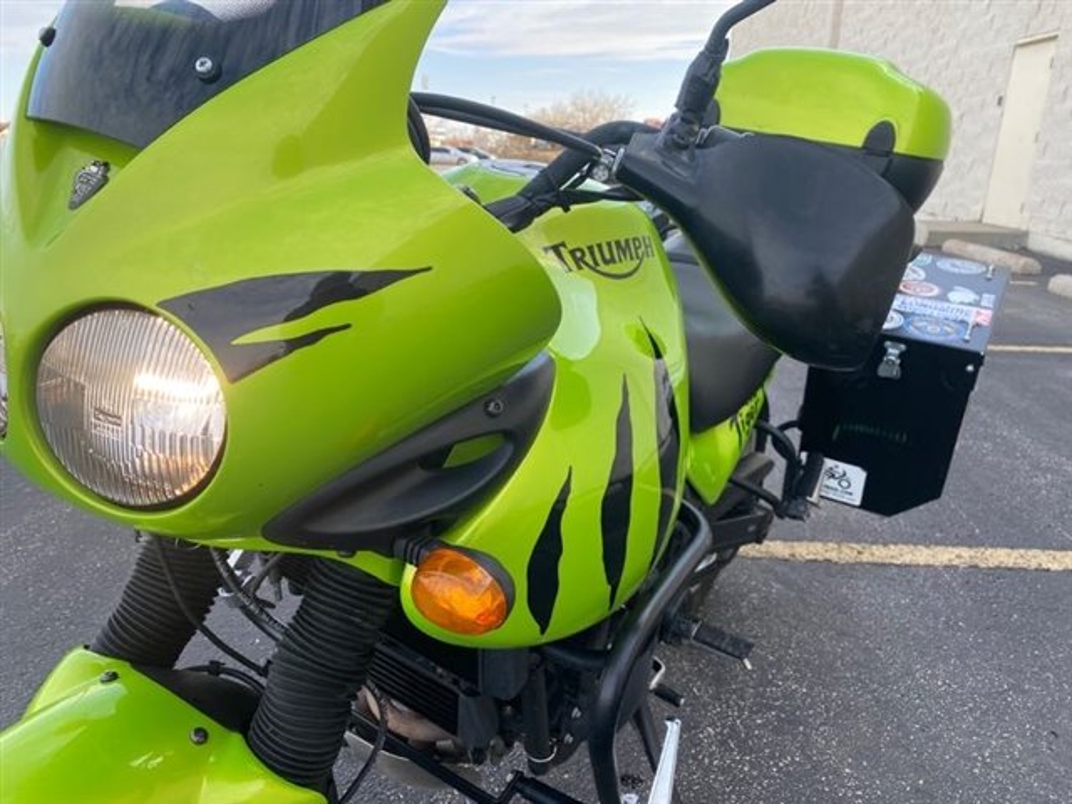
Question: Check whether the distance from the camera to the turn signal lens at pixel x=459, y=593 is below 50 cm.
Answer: No.

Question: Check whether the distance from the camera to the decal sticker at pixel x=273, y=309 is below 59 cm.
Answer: No.

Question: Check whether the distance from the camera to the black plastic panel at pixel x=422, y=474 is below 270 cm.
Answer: Yes.

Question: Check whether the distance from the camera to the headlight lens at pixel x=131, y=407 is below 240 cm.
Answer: Yes.

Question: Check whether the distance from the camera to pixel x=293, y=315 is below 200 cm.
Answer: Yes.

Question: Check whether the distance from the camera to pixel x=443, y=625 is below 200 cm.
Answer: Yes.

